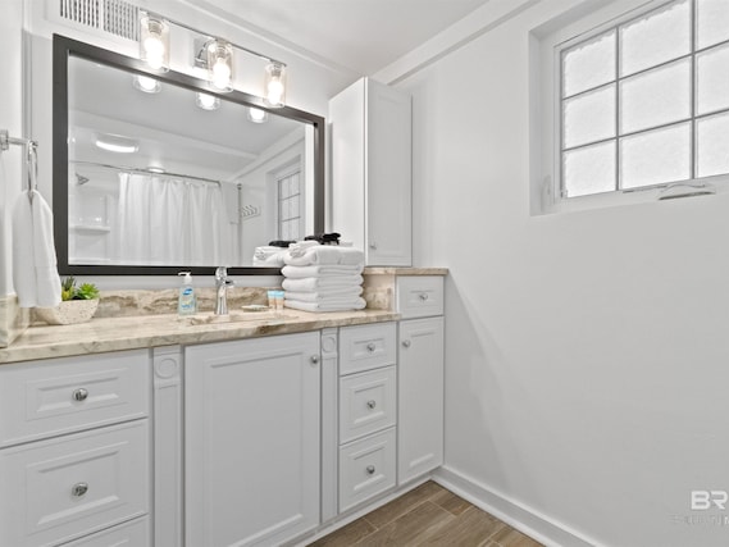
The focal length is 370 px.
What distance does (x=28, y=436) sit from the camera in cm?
89

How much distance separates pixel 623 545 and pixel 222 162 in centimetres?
224

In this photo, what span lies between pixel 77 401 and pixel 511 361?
1539mm

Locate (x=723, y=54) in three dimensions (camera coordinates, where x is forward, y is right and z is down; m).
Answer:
(1.18, 1.16, -0.71)

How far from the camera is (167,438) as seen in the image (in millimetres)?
1091

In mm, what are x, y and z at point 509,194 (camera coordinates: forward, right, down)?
(1617, 643, -353)

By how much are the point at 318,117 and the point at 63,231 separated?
4.41 ft

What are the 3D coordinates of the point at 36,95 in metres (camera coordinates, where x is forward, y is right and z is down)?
(1.35, -1.21, -0.66)

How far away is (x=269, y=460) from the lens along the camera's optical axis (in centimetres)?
129

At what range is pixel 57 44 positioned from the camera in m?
1.38

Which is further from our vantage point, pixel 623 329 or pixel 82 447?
pixel 623 329

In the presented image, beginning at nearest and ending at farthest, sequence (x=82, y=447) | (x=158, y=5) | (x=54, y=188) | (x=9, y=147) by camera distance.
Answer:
(x=82, y=447) → (x=9, y=147) → (x=54, y=188) → (x=158, y=5)

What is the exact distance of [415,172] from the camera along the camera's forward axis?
2057 millimetres

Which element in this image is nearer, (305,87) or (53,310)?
(53,310)

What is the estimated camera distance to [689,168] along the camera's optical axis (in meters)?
1.24

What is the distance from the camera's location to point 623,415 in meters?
1.28

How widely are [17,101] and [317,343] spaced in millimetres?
1309

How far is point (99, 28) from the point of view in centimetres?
149

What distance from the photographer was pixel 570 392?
1415 millimetres

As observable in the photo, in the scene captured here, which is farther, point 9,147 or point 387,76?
point 387,76

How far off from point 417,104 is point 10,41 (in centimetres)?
168

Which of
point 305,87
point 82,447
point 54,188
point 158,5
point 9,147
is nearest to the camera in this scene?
point 82,447

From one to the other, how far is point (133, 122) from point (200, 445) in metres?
1.34
